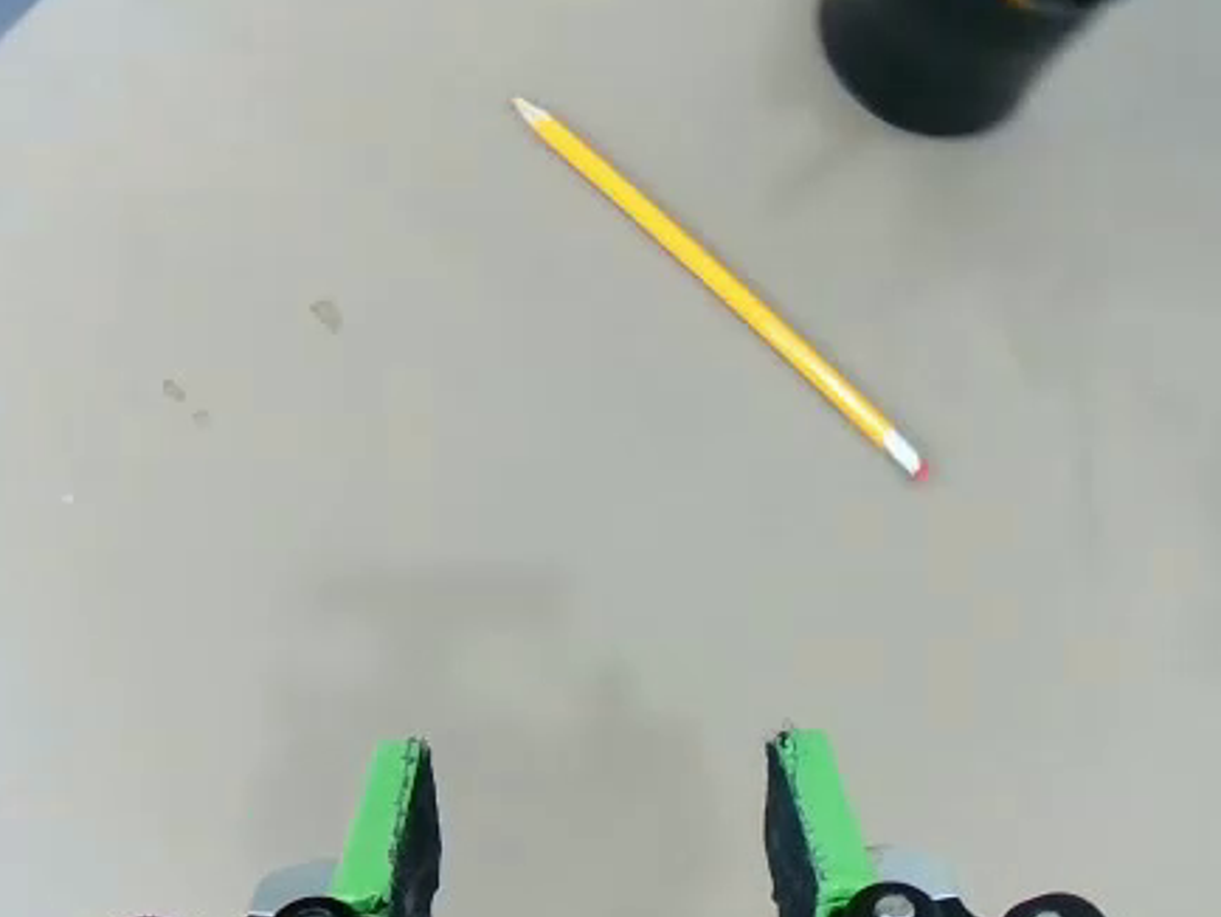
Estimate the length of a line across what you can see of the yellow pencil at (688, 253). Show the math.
Actual span: about 17.9 cm
Opposite edges: (520, 99), (927, 472)
Apparent span = sqrt((927 - 520)^2 + (472 - 99)^2) = 552 px
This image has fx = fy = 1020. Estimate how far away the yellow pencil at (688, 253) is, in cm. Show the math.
Depth = focal length * actual span / apparent span = 1020 * 17.9 / 552 = 33.1 cm
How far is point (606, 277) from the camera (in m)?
0.321
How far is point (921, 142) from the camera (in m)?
0.316
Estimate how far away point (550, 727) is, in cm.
32.1
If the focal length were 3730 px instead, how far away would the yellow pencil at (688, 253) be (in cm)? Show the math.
Depth = focal length * actual span / apparent span = 3730 * 17.9 / 552 = 121.0 cm
